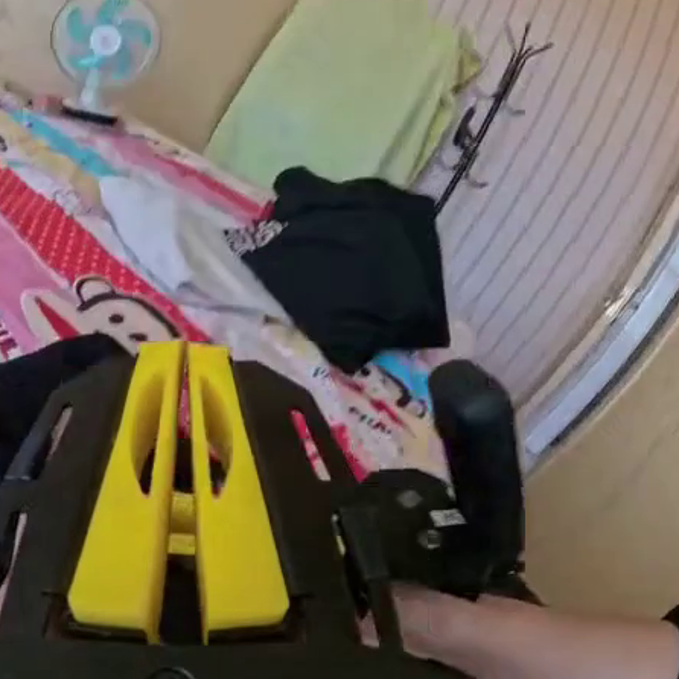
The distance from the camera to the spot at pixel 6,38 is 0.995 meters.
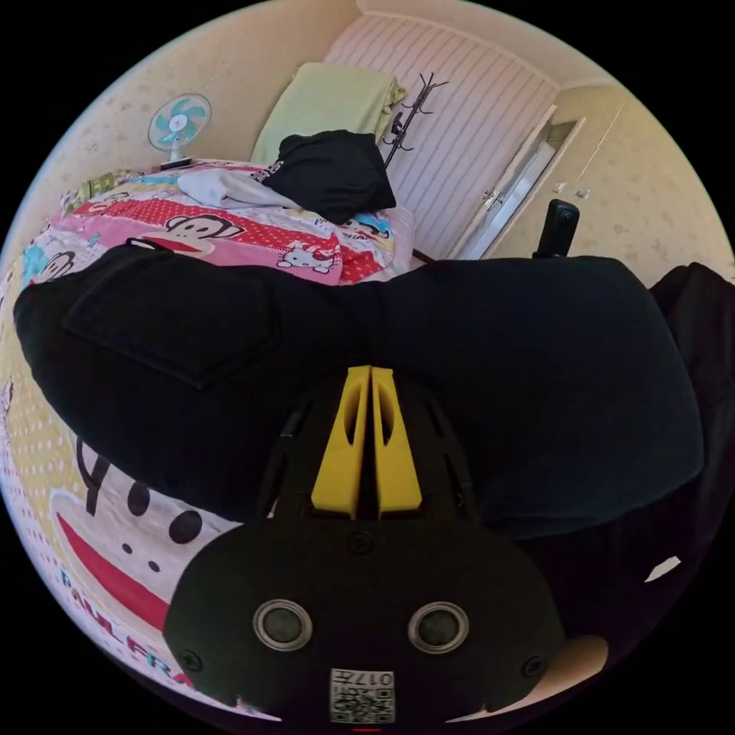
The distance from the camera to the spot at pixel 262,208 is 0.377 meters.
